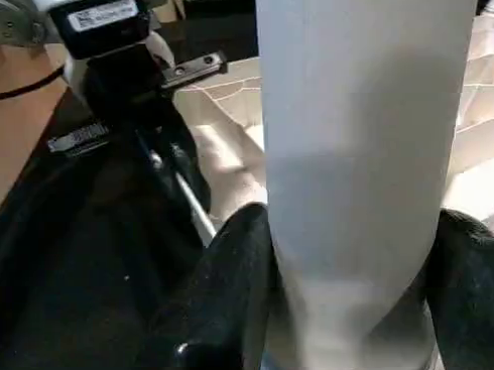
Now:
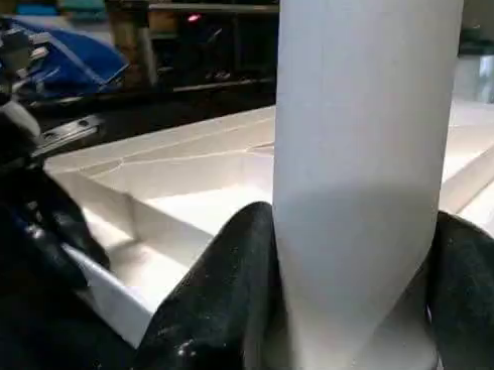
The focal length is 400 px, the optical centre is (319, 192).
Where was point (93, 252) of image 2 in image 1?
[196, 189]
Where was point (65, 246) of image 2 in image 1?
[178, 177]
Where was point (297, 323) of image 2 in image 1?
moved
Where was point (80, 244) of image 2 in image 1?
[188, 178]
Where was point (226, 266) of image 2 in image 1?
on the gripper
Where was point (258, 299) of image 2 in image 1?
on the gripper
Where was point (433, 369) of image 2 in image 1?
on the gripper
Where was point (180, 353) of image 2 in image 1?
on the gripper
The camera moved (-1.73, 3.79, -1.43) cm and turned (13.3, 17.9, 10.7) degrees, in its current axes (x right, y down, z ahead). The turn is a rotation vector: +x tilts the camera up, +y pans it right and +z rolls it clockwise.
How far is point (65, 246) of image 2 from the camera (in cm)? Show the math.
Same point in image 1: (178, 177)
Lens distortion: small
With the camera's turn undone = (178, 177) rotated by (-13.3, -17.9, -10.7) degrees = (16, 323)
Parallax in y = 323 - 246 = 77 px
Pixels from centre = 323 - 192 = 131 px
Depth = (focal length * move down - pixels from centre * move ahead) / parallax = (400 * 3.79 - 131 * (-1.43)) / 77 = (1516 - (-187.33)) / 77 = 1703.33 / 77 = 22.1 cm
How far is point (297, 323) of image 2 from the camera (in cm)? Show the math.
Same point in image 1: it moved, so can't triangulate
Estimated depth ~ 9.3 cm
